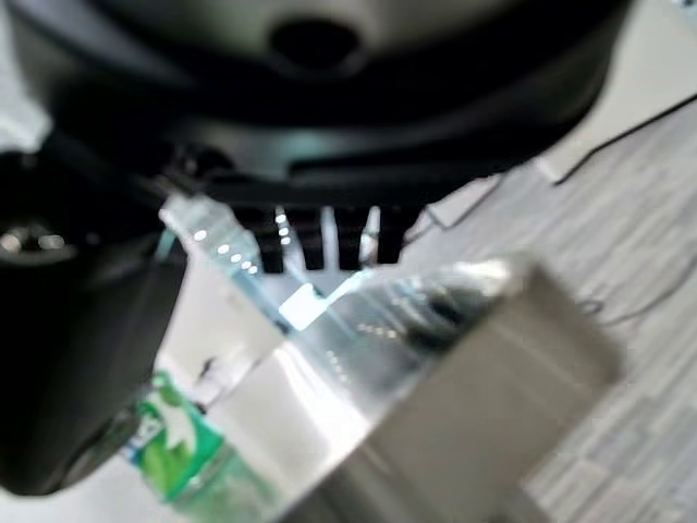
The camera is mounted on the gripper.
Check whether point (657, 366) lies at a greater depth than point (74, 326).
Yes
Estimate how far point (179, 445) lies from point (561, 333) in the physical scene.
20.3 cm
Tell me by how much point (179, 445) is farther from the camera than point (321, 436).
4.2 cm
Estimate the distance between the camera and point (561, 333).
12.4 cm
What's the depth of point (341, 382) in this frame?
18.5 cm
Can you estimate how far point (657, 366) is from point (153, 268)?
132.8 cm
Quick one: depth of point (153, 268)?
7.3 cm
